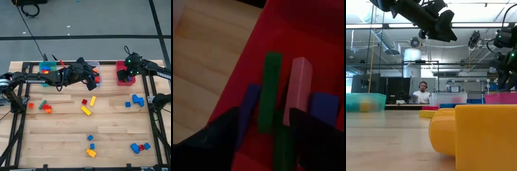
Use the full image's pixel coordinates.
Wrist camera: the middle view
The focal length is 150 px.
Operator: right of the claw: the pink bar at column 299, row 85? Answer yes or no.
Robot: yes
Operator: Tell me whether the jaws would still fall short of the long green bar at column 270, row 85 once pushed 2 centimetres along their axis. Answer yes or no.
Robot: yes
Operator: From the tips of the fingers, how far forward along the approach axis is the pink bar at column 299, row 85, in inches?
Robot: 2.0 inches
